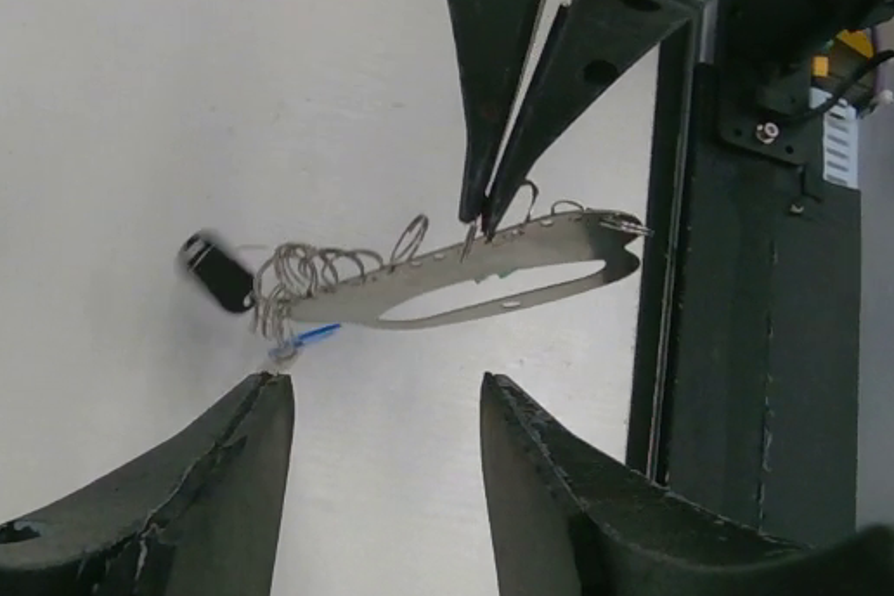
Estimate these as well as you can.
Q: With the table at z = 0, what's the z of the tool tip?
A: About 10.0 inches.
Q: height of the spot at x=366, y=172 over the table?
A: About 0.0 inches.
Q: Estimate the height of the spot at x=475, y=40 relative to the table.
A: About 10.1 inches.
